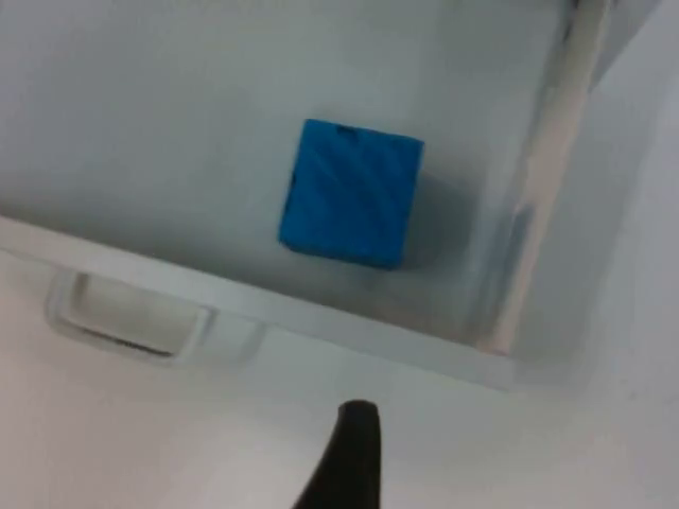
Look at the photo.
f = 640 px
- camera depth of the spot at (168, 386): 30 centimetres
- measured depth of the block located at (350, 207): 26 centimetres
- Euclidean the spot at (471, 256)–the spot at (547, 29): 11 centimetres
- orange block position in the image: Not found
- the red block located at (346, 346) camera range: Not in this picture
